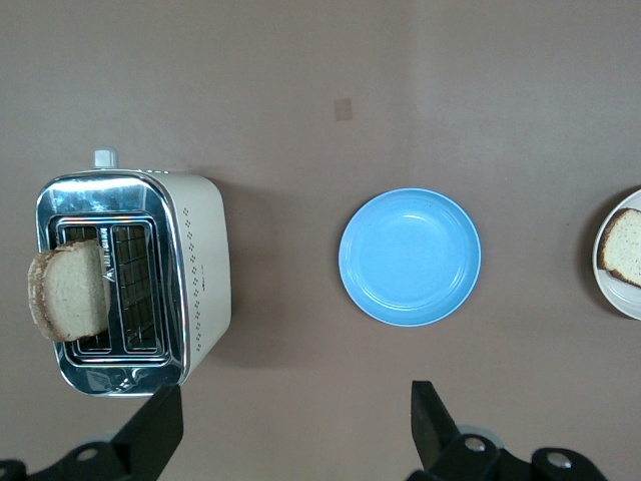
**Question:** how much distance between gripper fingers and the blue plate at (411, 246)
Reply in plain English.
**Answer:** It's 42.1 cm.

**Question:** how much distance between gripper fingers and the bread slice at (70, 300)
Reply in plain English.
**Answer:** It's 33.1 cm.

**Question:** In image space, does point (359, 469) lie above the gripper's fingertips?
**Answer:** No.

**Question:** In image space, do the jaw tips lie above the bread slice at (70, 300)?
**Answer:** No.

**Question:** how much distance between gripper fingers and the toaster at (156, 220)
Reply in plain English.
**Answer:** It's 29.3 cm.

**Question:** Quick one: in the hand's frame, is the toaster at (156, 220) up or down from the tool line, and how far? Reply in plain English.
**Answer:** It's 6.6 cm up in the gripper's frame.

